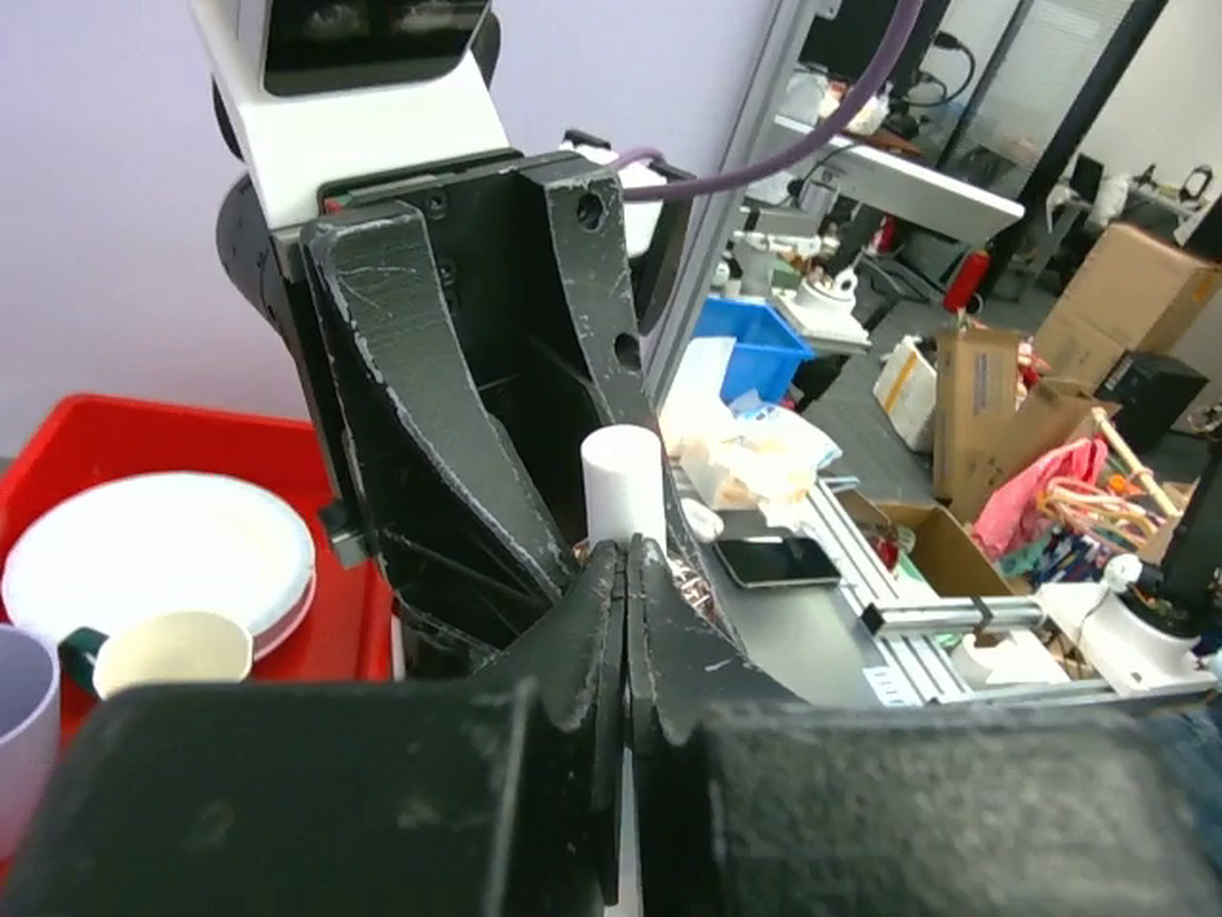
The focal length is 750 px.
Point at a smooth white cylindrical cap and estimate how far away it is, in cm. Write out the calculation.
Position in the image: (621, 480)
Opposite edges: (585, 493), (663, 488)
Size in the image = √((663 - 585)² + (493 - 488)²) = 78 px
True size ≈ 1.5 cm
Distance from the camera = focal length × true size / size in the image = 750 × 1.5 / 78 = 14.4 cm
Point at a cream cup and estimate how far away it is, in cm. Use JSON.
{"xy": [174, 656], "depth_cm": 46.7}
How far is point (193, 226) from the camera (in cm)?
62.9
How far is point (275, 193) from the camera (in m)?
0.148
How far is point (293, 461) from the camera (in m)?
0.717
